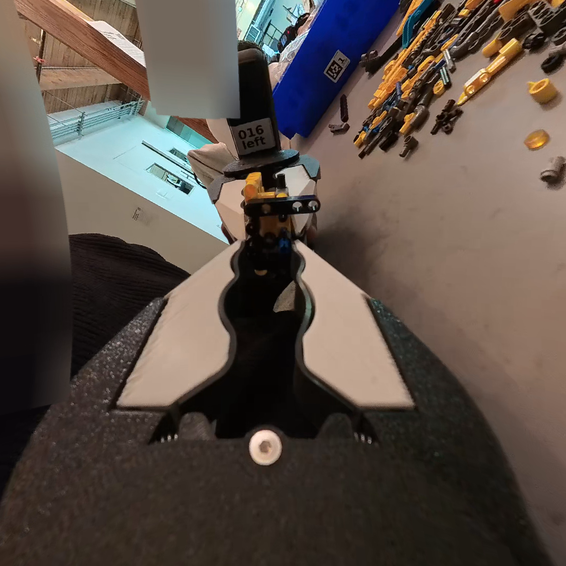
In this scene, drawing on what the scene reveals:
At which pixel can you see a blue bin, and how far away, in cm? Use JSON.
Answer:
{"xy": [332, 45], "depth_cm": 46.7}

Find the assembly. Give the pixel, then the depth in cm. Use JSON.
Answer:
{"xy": [269, 225], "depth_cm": 14.8}

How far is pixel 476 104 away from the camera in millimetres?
180

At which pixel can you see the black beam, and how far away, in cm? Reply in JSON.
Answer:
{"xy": [285, 206], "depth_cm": 14.0}

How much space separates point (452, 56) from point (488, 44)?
0.05m

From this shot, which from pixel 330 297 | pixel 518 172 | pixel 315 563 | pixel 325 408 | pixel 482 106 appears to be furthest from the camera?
pixel 482 106

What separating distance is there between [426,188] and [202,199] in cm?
510.0

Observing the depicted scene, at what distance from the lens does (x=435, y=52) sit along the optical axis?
0.25 metres

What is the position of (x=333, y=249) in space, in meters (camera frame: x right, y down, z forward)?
(0.045, -0.031, 0.255)

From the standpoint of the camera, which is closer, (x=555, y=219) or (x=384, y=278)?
(x=555, y=219)

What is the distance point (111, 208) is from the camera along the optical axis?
3.74 meters

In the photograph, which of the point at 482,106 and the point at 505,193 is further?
the point at 482,106

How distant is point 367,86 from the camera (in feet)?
1.27

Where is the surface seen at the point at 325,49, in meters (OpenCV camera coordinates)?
(0.072, -0.406, 0.469)

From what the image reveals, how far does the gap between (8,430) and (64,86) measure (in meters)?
5.18

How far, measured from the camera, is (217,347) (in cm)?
7.7

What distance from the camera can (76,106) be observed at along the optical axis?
4189 mm

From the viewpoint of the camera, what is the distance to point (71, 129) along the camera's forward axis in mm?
3835

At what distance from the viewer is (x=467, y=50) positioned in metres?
0.21

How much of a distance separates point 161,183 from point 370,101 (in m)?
4.80
